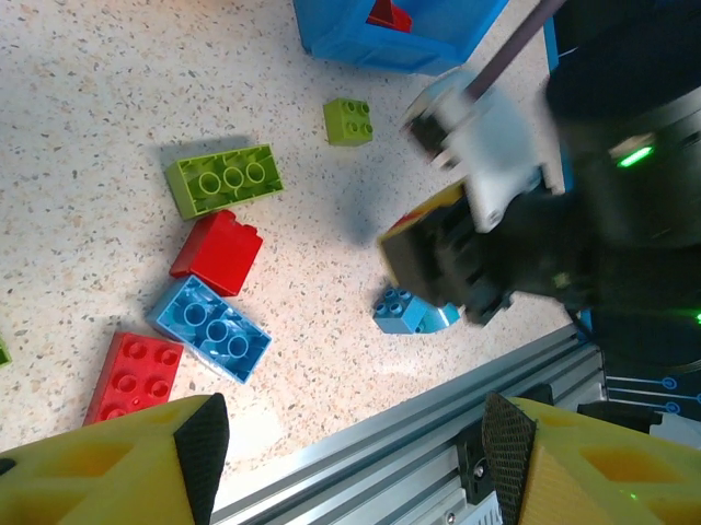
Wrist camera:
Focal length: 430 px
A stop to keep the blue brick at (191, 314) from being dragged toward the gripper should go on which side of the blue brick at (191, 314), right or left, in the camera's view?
Right

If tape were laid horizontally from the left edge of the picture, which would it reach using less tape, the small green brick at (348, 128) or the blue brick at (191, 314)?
The blue brick

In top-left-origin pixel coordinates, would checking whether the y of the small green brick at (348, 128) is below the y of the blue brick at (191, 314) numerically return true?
Yes

